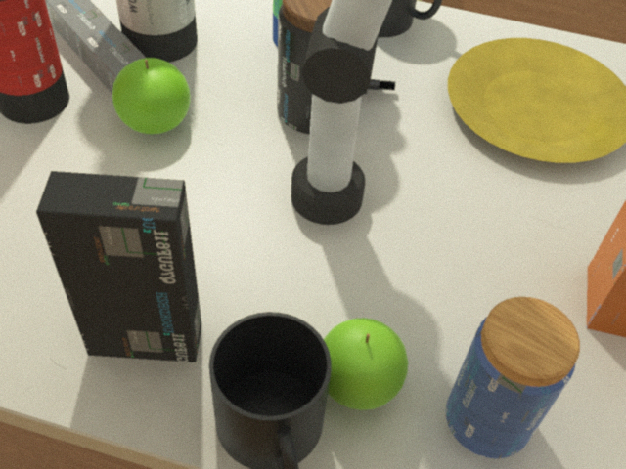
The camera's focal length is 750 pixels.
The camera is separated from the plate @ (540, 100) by 86.3 centimeters.
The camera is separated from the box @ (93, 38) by 83.8 centimeters.
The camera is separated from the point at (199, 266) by 69.6 centimeters.
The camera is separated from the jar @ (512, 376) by 49.9 centimeters.
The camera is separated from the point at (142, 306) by 56.8 centimeters.
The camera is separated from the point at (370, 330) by 58.4 centimeters.
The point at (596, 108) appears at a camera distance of 85.5 centimeters.
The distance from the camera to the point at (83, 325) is 59.4 centimeters.
